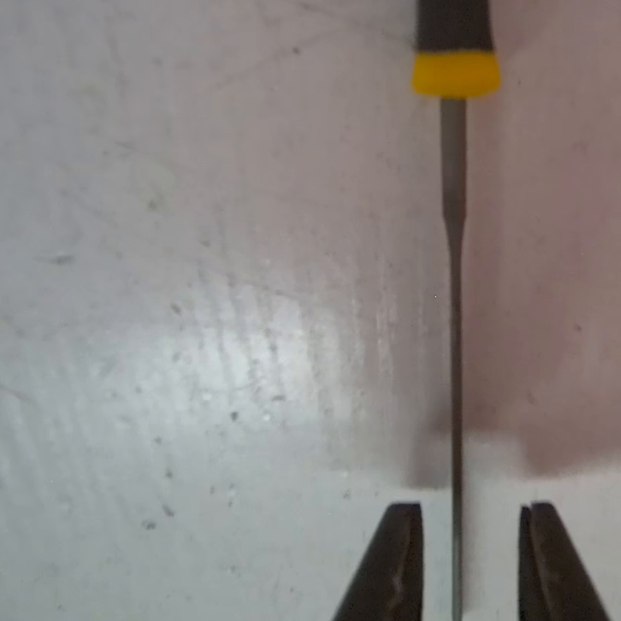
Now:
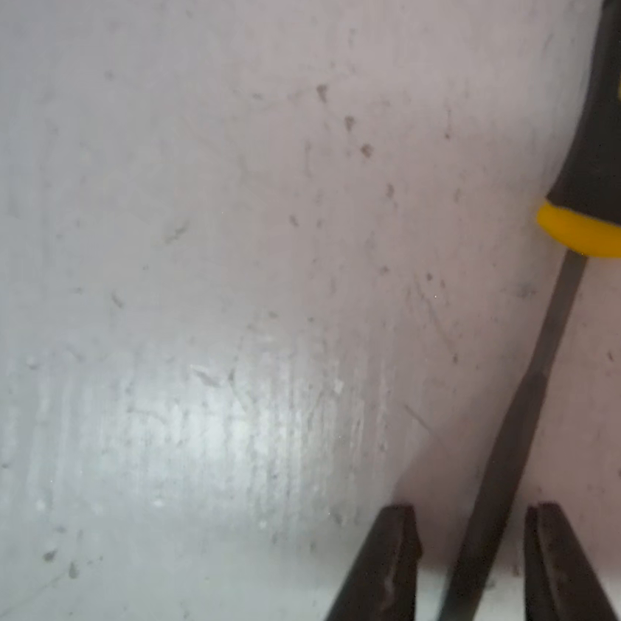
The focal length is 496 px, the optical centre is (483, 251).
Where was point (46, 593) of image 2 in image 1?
out of view
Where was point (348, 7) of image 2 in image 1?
out of view
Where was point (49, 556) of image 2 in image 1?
out of view
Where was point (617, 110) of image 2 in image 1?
moved
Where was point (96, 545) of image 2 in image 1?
out of view
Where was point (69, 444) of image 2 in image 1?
out of view
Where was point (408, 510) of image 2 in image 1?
on the gripper
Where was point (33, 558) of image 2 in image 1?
out of view
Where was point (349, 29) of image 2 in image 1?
out of view
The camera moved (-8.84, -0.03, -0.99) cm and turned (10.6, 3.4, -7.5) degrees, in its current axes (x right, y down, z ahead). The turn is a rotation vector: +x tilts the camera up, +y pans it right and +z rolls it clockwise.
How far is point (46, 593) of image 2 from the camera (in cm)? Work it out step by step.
Same point in image 1: out of view, so can't triangulate
Depth ~ 9.7 cm
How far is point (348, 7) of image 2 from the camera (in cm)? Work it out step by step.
Same point in image 1: out of view, so can't triangulate
Depth ~ 8.1 cm
